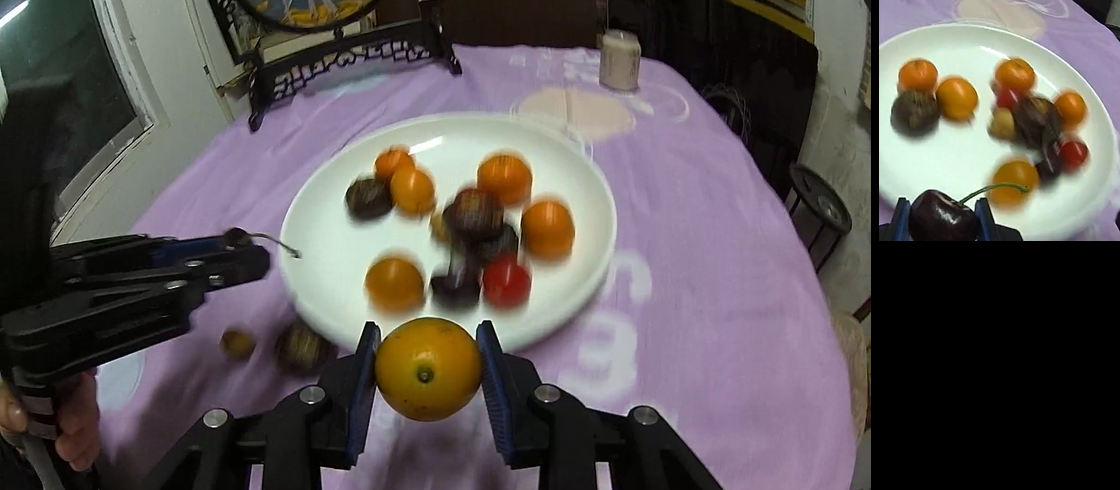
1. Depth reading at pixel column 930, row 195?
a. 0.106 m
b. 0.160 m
a.
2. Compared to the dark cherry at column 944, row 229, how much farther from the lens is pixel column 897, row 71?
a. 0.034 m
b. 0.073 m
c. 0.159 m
c.
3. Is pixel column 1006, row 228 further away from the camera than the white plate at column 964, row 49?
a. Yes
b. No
b.
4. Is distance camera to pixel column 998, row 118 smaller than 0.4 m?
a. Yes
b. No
a.
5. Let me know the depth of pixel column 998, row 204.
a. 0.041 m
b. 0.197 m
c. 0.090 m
b.
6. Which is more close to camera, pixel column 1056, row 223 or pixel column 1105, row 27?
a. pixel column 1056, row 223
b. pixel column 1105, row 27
a.
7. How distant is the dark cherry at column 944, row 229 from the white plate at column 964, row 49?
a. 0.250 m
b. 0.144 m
a.
